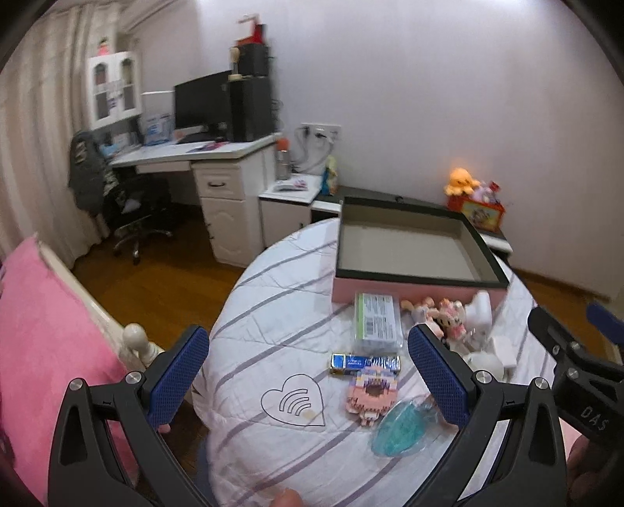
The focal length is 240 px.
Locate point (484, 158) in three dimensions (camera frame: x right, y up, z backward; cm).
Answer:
(108.1, 59.3, -106.8)

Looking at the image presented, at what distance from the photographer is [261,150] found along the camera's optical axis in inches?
47.64

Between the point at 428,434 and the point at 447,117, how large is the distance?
4.804 feet

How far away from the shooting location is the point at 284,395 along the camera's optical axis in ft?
0.73

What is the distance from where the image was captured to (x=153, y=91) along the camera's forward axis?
4.660 feet

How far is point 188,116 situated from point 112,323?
145.2 centimetres

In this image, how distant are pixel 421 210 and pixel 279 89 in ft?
4.20

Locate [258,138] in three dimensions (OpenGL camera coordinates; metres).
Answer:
(-0.267, 0.665, -1.215)

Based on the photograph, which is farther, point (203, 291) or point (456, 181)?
point (203, 291)

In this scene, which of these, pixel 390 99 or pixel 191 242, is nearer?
pixel 390 99

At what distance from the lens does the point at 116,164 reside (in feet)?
4.17

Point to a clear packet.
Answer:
(377, 322)

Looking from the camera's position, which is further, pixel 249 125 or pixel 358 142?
pixel 358 142

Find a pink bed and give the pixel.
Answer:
(43, 351)

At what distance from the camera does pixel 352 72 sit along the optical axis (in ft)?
3.45

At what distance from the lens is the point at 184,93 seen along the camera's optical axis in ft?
4.01

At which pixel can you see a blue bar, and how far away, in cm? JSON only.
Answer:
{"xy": [365, 363], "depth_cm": 24.2}

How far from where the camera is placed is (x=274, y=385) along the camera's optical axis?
0.761 feet

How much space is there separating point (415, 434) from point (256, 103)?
1418 mm

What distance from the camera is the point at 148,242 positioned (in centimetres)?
168.0
